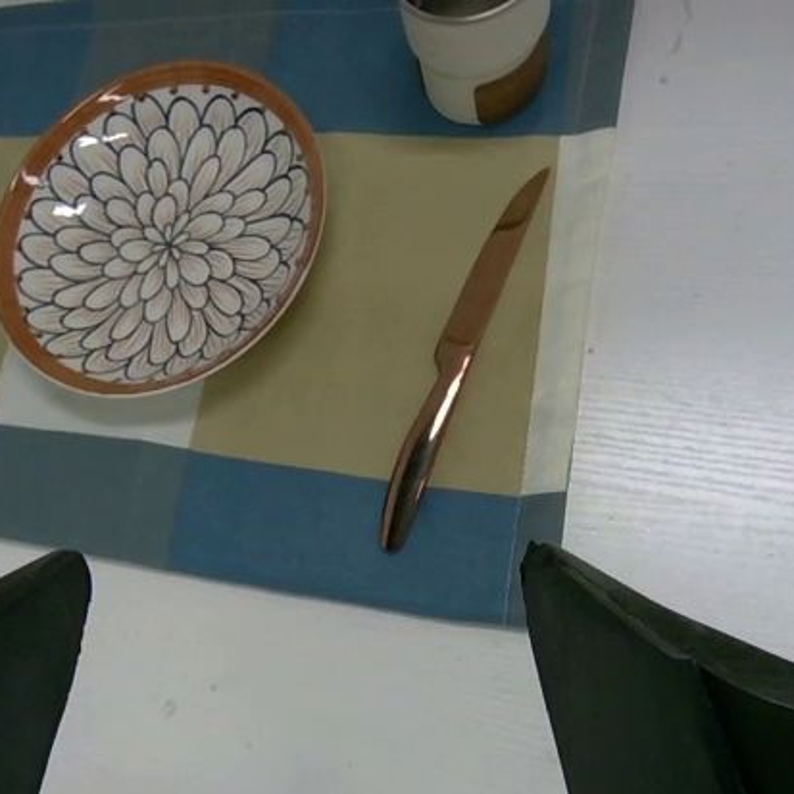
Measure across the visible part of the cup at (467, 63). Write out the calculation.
Physical size ≈ 6.7 cm
Edges: (418, 63), (546, 63)
Size in pixels = 546 - 418 = 128 px
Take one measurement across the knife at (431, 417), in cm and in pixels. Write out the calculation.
Physical size ≈ 20.2 cm
Edges: (382, 547), (521, 186)
Size in pixels = sqrt((521 - 382)^2 + (547 - 186)^2) = 387 px
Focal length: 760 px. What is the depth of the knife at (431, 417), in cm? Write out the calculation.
Distance from the camera = focal length * physical size / size in pixels = 760 * 20.2 / 387 = 39.7 cm
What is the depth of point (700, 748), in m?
0.078
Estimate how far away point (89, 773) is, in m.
0.394
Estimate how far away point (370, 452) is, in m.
0.387
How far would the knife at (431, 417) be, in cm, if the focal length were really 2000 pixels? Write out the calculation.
Distance from the camera = focal length * physical size / size in pixels = 2000 * 20.2 / 387 = 104.4 cm
